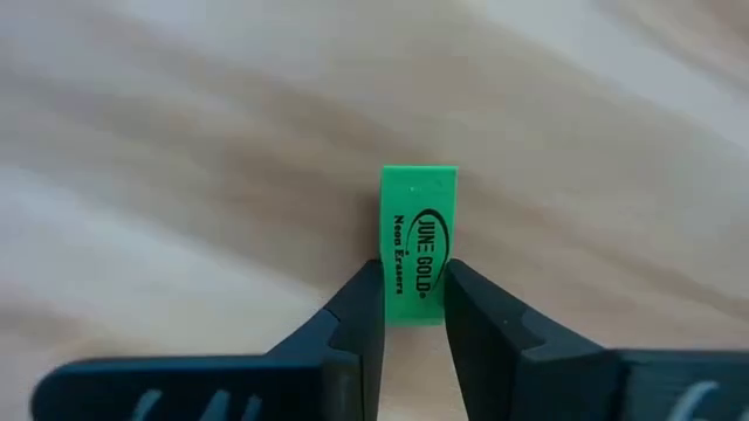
Depth to the green eraser, please. Round it.
Answer:
I'd say 10 cm.
If you measured the green eraser with a tape, what would you get along its longest side? Round it.
Answer:
4 cm end to end.
Is the breadth of the green eraser smaller than 4 cm? Write 1 for yes and 0 for no.
Answer:
1
